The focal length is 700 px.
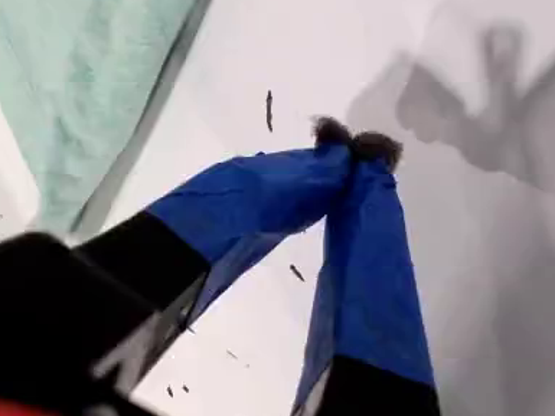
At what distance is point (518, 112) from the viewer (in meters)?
0.163

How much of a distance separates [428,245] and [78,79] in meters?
0.143

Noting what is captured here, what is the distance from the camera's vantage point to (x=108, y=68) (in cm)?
24.6

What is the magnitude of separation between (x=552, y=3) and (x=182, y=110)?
0.417 feet

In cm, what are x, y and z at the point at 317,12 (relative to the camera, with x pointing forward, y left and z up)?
(19.6, -1.1, 5.4)

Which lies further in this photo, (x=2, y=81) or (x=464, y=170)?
(x=2, y=81)

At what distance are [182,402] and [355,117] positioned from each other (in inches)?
5.47

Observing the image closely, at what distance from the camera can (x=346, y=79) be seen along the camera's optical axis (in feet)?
0.636

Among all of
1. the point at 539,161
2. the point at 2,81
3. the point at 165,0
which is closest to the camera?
the point at 539,161

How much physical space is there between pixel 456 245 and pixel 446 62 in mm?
47

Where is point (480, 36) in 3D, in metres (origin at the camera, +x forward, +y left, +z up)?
(0.166, -0.048, 0.041)

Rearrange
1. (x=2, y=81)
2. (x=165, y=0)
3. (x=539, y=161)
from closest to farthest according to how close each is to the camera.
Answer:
(x=539, y=161)
(x=165, y=0)
(x=2, y=81)

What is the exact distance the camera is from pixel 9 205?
327 millimetres

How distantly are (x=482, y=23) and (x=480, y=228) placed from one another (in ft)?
0.164

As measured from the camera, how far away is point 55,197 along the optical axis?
0.288 meters

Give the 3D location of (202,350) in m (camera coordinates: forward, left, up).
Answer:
(0.259, 0.027, -0.052)

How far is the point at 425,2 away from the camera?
0.569ft

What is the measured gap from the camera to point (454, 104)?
174 mm

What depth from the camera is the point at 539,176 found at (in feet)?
0.533

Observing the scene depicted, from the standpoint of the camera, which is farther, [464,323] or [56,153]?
[56,153]

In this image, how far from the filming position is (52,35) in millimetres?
262

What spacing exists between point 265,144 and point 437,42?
2.59 inches

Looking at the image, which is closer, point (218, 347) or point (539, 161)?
point (539, 161)
